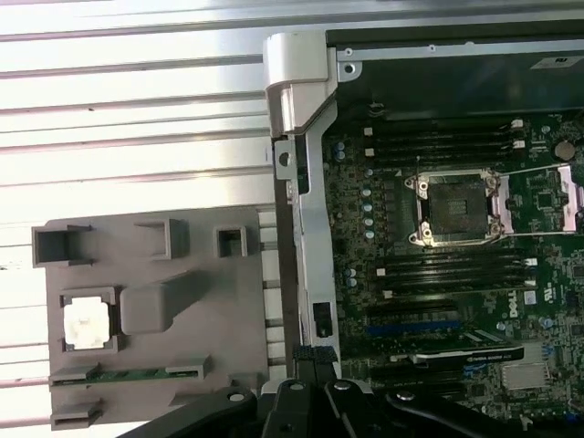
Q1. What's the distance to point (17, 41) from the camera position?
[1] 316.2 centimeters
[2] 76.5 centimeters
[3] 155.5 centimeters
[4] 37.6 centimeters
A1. 4

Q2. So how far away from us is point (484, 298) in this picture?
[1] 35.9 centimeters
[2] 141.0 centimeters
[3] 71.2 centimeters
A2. 1

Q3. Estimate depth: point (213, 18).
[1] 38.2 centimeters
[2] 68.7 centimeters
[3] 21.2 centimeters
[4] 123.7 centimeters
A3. 1

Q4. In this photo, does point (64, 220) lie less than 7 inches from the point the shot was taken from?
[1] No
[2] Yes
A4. 1

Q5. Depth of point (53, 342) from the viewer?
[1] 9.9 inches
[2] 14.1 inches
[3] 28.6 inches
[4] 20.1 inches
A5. 2

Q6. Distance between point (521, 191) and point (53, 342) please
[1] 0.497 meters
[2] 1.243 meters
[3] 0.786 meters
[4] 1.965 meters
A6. 1

